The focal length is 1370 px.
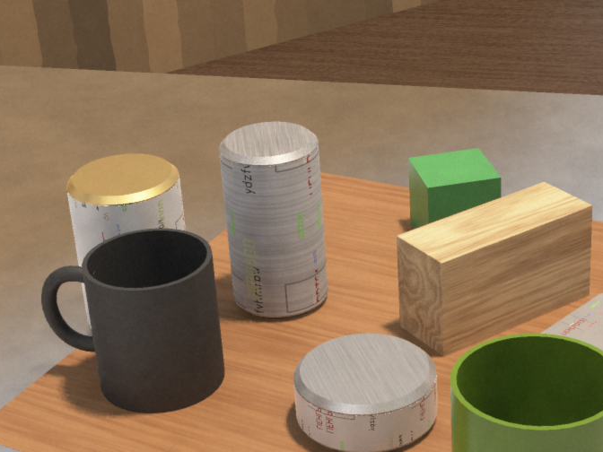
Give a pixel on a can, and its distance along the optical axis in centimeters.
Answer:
[275,219], 89.6 centimeters

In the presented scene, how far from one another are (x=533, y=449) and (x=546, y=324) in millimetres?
272

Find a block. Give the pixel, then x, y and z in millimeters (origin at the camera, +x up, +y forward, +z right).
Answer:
(493,266), at (-26, 875, 123)

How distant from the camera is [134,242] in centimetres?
87.5

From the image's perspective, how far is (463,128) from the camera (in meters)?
1.21

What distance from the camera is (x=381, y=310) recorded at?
937mm

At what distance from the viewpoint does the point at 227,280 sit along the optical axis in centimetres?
98.9

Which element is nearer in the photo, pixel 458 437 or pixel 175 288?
pixel 458 437

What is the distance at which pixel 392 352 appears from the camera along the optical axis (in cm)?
82.4

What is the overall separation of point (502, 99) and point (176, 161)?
1.016 feet

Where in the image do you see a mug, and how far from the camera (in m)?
[149, 325], 0.816 m

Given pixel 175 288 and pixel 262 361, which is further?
pixel 262 361

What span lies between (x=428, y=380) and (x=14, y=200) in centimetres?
47.3

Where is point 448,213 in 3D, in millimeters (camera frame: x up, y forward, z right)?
(9, 990, 106)

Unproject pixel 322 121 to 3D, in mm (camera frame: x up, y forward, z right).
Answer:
(95, 1242, 19)

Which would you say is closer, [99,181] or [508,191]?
[99,181]

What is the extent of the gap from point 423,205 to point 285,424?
0.24 metres

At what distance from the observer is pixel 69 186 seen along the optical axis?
0.89 m

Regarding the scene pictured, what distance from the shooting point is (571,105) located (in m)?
1.24

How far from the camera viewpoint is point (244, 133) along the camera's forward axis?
917 millimetres
